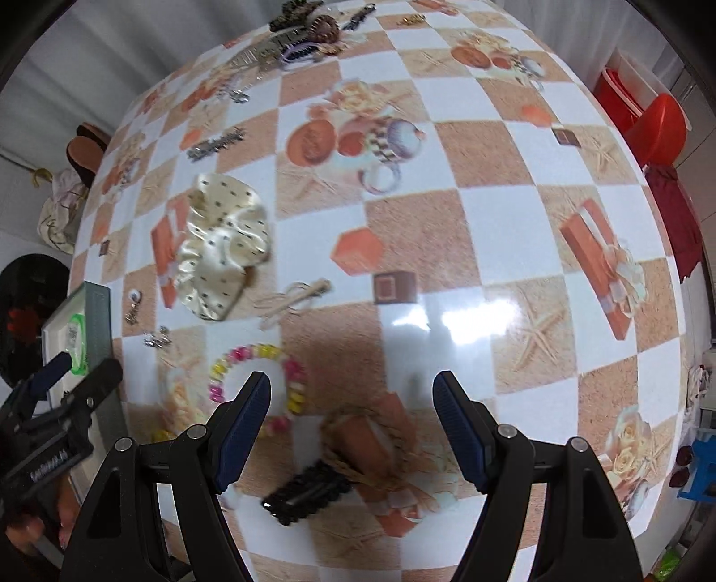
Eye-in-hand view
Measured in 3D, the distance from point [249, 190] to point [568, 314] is 22.5 centimetres.
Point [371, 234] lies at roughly 16.9 centimetres from the camera.
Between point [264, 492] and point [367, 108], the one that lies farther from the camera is point [367, 108].
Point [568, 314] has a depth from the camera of 13.5 centimetres.
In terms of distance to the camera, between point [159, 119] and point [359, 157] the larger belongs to point [159, 119].
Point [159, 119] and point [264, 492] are 47.9 centimetres apart.
